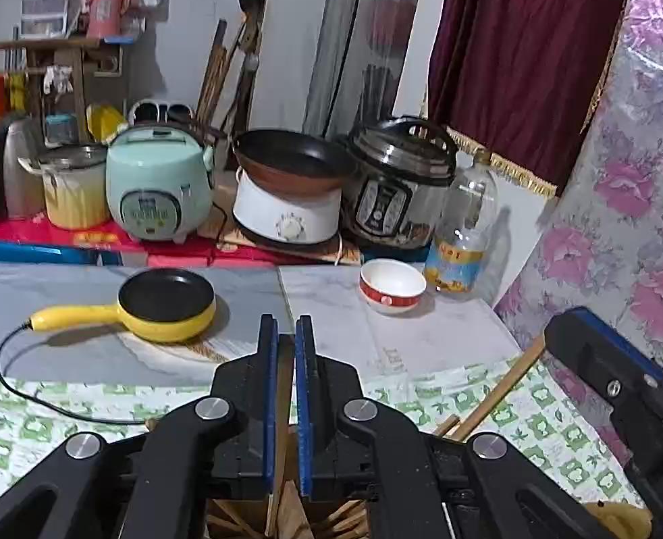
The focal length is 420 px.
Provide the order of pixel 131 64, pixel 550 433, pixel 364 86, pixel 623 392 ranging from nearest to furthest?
1. pixel 623 392
2. pixel 550 433
3. pixel 131 64
4. pixel 364 86

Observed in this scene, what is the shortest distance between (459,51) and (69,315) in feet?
3.230

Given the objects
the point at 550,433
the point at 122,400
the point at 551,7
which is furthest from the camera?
the point at 551,7

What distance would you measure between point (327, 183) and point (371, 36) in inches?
68.13

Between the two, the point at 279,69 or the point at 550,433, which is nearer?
the point at 550,433

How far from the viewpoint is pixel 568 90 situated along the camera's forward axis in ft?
1.829

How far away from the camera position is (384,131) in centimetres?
88.3

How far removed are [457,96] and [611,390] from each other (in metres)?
0.960

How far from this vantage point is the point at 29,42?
4.122 feet

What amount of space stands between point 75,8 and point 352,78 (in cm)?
153.9

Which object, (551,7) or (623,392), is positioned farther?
(551,7)

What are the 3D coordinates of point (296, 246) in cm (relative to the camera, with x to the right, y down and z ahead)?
(-6.9, -4.6, 82.3)

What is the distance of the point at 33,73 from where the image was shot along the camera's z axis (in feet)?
4.411

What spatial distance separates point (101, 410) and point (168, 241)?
43.8 centimetres

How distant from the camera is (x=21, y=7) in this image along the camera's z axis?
1.179m

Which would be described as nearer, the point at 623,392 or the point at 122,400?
the point at 623,392

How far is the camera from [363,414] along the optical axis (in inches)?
3.31

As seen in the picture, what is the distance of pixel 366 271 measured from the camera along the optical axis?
74.7cm

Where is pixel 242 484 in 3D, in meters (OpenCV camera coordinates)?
(-0.016, 0.042, 0.071)

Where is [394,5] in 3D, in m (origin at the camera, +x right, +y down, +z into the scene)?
(0.394, -1.462, 1.976)

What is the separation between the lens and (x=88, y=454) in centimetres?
6.2

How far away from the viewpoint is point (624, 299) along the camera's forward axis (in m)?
0.553

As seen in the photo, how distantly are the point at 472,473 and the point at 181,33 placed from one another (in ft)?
7.637
